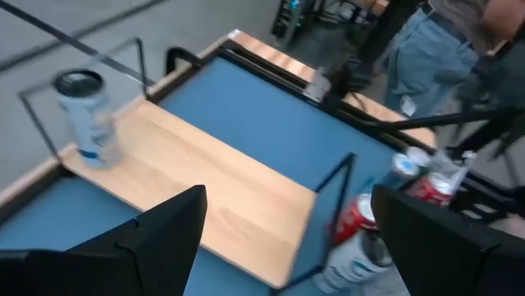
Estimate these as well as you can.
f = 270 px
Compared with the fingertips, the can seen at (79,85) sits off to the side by 244 mm to the left.
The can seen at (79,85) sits 330 mm from the camera.
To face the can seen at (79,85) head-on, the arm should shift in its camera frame up.
